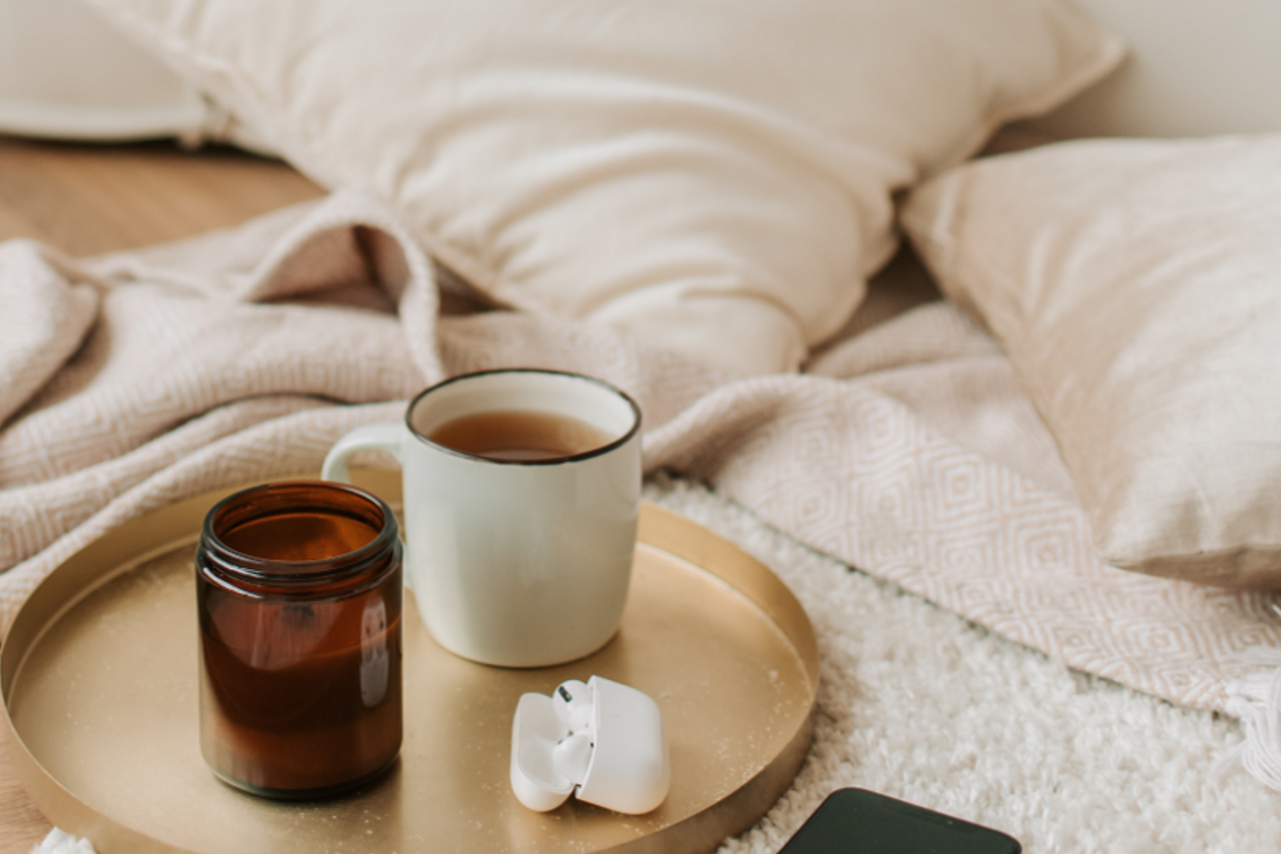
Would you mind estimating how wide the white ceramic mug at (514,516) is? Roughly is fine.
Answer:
9 cm
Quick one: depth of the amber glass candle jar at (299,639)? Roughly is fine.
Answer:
101 cm
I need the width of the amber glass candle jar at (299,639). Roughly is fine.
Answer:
7 cm
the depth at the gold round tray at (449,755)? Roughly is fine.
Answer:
106 cm
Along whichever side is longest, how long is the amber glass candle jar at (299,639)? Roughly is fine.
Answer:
11 cm
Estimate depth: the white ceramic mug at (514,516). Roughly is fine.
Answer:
108 cm
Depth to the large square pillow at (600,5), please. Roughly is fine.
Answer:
149 cm
